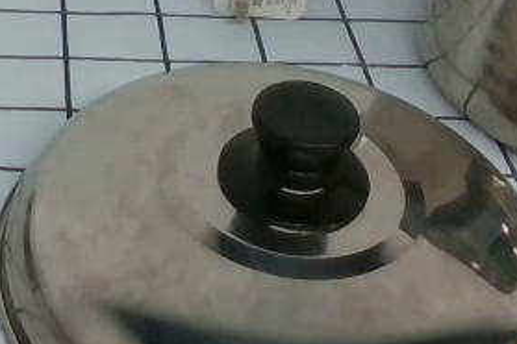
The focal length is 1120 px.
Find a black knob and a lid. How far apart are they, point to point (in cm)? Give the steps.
Black knob: pixel (306, 122), depth ≈ 37.4 cm
Lid: pixel (256, 265), depth ≈ 36.3 cm
Offset in the image plane ≈ 5.0 cm
Depth offset = 37.4 - 36.3 = 1.1 cm
Total distance = √(offset in the image plane² + depth offset²) = √(5.0² + 1.1²) = 5.1 cm
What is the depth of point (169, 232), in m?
0.38
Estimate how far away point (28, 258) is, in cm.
38.6
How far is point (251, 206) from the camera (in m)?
0.38
